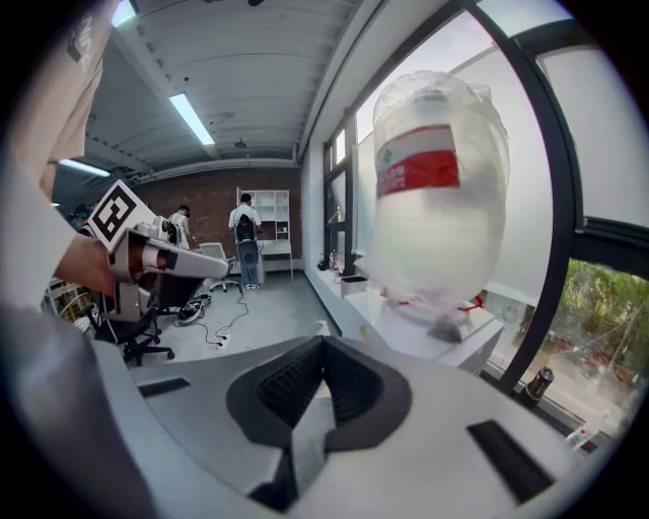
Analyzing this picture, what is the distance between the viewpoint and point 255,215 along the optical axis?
2363 mm

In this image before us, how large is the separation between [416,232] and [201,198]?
4.079 meters

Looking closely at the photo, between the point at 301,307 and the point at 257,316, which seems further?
the point at 301,307

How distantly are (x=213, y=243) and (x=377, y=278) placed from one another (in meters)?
2.827

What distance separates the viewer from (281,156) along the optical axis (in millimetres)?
3072

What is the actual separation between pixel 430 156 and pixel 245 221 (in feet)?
8.203

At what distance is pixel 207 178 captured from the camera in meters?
2.643

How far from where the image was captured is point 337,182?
2244 mm

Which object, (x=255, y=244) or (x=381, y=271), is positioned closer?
(x=381, y=271)

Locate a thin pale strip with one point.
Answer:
(305, 426)

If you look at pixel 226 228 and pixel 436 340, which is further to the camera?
pixel 226 228

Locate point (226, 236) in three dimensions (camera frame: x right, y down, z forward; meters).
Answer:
(-2.260, -0.525, 3.033)

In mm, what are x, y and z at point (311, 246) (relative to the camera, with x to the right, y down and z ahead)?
(-281, -231, 2613)

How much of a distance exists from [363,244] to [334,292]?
0.593 m

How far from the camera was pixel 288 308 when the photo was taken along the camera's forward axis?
197.0 cm

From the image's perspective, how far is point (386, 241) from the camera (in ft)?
0.819

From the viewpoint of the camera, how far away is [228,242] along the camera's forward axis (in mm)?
3071

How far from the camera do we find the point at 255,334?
1415mm
